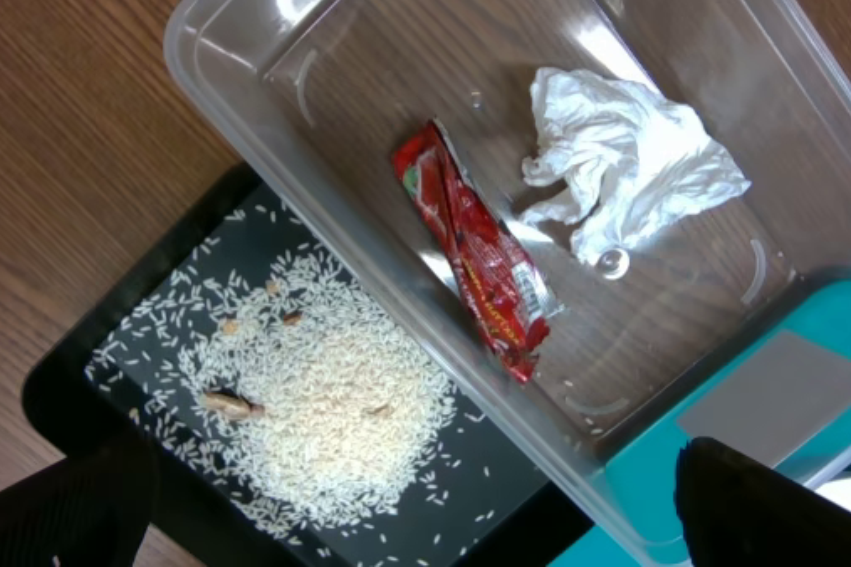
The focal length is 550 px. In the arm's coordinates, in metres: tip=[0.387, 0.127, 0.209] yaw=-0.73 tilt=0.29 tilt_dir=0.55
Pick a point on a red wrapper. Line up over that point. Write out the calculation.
Red wrapper: at (506, 296)
Where the gripper would land: (393, 294)
Gap right in the image ≈ 0.061 m
Gap up in the image ≈ -0.018 m
Image right, in the arm's axes = (cos(yaw), sin(yaw)) = (cos(-0.73), sin(-0.73)) = (0.745, -0.667)
Image up, in the arm's axes = (-sin(yaw), cos(yaw)) = (0.667, 0.745)
Move = gap right × image right + gap up × image up = 0.061 × (0.745, -0.667) + (-0.018) × (0.667, 0.745) = (0.033, -0.054) m
Goal = tip + move = (0.387, 0.127) + (0.033, -0.054) = (0.420, 0.073) m
Distance to move = √(0.033² + (-0.054)²) = 0.063 m
Lined up before the move (within 0.02 m)? 0.063 ≥ 0.02, so no
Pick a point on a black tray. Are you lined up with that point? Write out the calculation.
Black tray: at (76, 408)
Where the gripper would land: (393, 294)
Gap right in the image ≈ -0.172 m
Gap up in the image ≈ -0.080 m
Image right, in the arm's axes = (cos(yaw), sin(yaw)) = (cos(-0.73), sin(-0.73)) = (0.745, -0.667)
Image up, in the arm's axes = (-sin(yaw), cos(yaw)) = (0.667, 0.745)
Move = gap right × image right + gap up × image up = -0.172 × (0.745, -0.667) + (-0.080) × (0.667, 0.745) = (-0.181, 0.055) m
Goal = tip + move = (0.387, 0.127) + (-0.181, 0.055) = (0.206, 0.182) m
Distance to move = √((-0.181)² + 0.055²) = 0.189 m
Lined up (within 0.02 m)? 0.189 ≥ 0.02, so no
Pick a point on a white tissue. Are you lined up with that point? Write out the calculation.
White tissue: at (636, 156)
Where the gripper would land: (393, 294)
Gap right in the image ≈ 0.111 m
Gap up in the image ≈ 0.055 m
Image right, in the arm's axes = (cos(yaw), sin(yaw)) = (cos(-0.73), sin(-0.73)) = (0.745, -0.667)
Image up, in the arm's axes = (-sin(yaw), cos(yaw)) = (0.667, 0.745)
Move = gap right × image right + gap up × image up = 0.111 × (0.745, -0.667) + 0.055 × (0.667, 0.745) = (0.119, -0.033) m
Goal = tip + move = (0.387, 0.127) + (0.119, -0.033) = (0.506, 0.094) m
Distance to move = √(0.119² + (-0.033)²) = 0.123 m
Lined up (within 0.02 m)? 0.123 ≥ 0.02, so no
